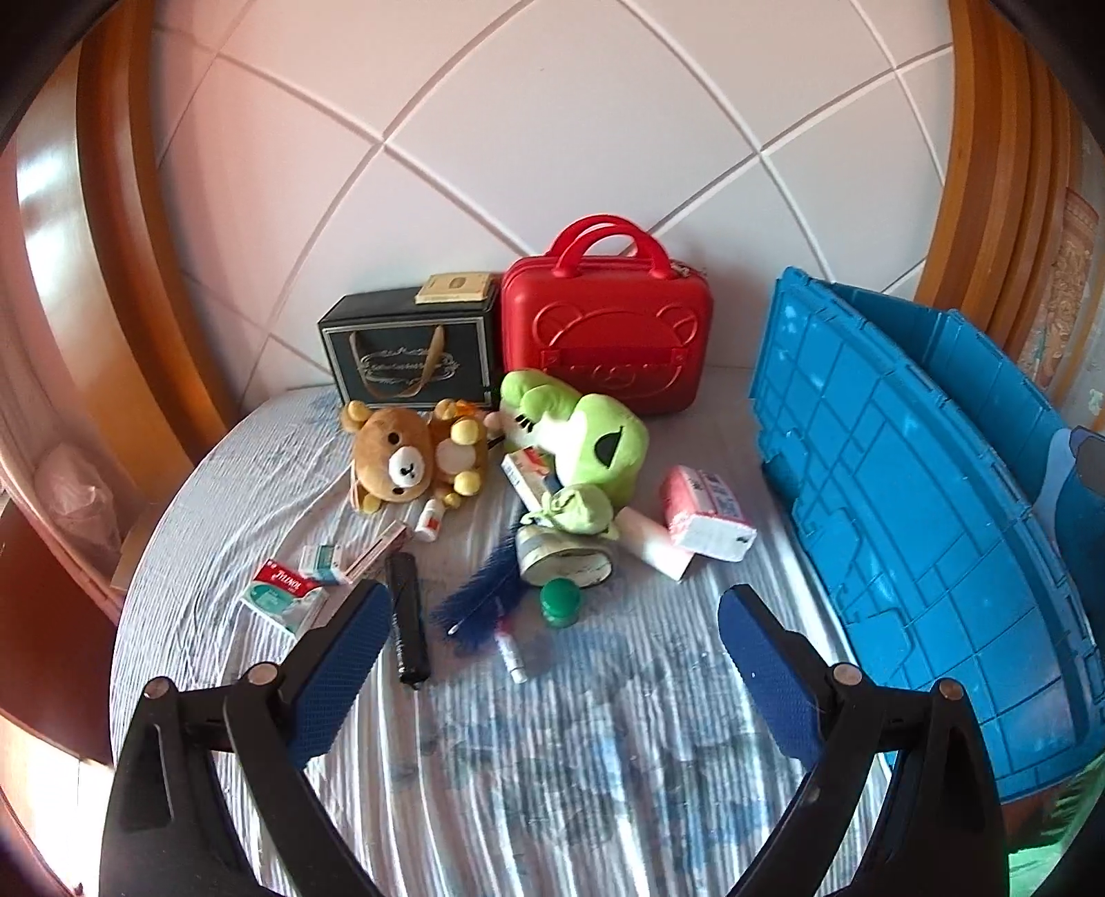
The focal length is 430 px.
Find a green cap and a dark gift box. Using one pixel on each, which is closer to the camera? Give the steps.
Green cap: at (560, 602), depth ≈ 40.7 cm
Dark gift box: at (410, 355), depth ≈ 60.1 cm
Depths: 40.7 < 60.1
Closer: green cap
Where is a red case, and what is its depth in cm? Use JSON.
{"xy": [607, 346], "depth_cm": 55.5}
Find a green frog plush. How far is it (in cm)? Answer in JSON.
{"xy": [588, 435], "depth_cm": 45.8}
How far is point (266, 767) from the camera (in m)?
0.045
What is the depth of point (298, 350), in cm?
70.4
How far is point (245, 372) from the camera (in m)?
0.718
